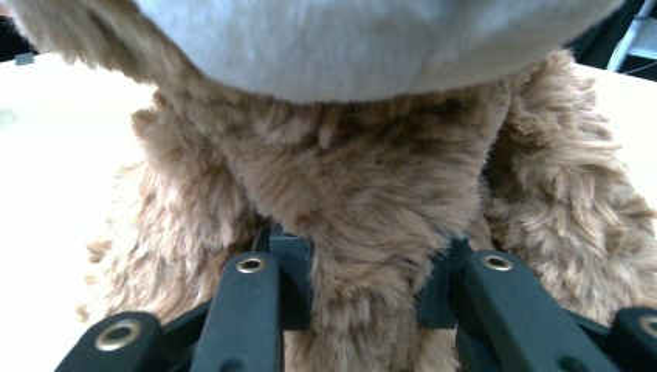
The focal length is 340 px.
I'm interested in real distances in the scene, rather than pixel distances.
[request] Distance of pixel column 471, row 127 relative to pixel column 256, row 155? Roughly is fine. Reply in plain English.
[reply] Pixel column 471, row 127 lies at a distance from pixel column 256, row 155 of about 2 inches.
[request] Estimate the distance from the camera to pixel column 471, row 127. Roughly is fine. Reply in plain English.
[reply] From where the picture was taken, pixel column 471, row 127 is about 3 inches away.
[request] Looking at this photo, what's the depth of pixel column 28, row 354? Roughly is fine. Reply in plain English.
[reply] From where the picture was taken, pixel column 28, row 354 is about 6 inches away.
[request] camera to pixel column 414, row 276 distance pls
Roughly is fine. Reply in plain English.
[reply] The distance from the camera to pixel column 414, row 276 comes out to 3 inches.
